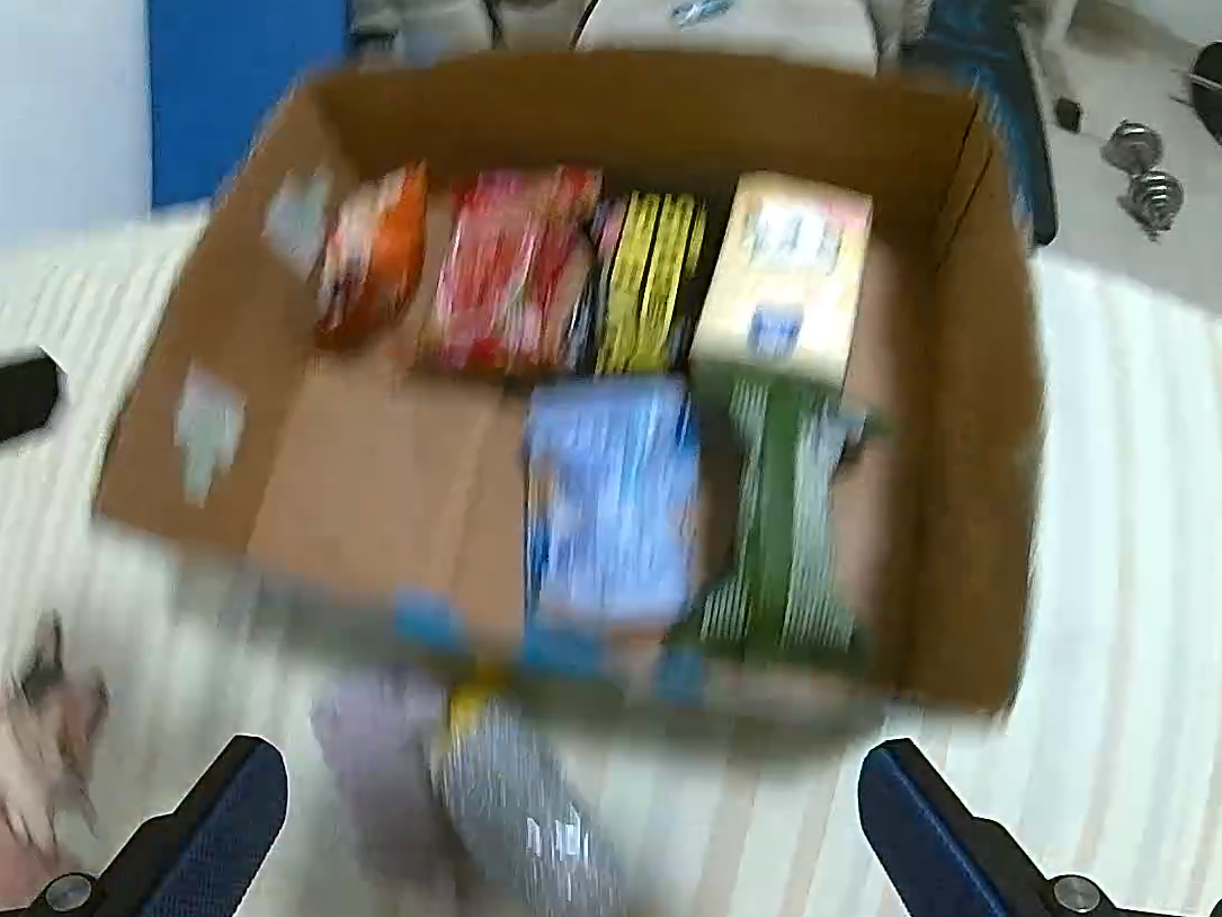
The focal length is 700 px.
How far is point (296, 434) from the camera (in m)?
0.344
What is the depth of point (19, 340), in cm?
44.3
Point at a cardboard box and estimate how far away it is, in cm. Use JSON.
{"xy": [365, 483], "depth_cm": 32.4}
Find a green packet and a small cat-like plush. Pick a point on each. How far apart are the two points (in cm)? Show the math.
Green packet: at (773, 611), depth ≈ 23.4 cm
Small cat-like plush: at (15, 757), depth ≈ 33.7 cm
Offset across the image ≈ 45.6 cm
Depth offset = 33.7 - 23.4 = 10.3 cm
Distance = sqrt(offset across the image^2 + depth offset^2) = sqrt(45.6^2 + 10.3^2) = 46.7 cm
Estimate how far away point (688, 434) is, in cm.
27.2
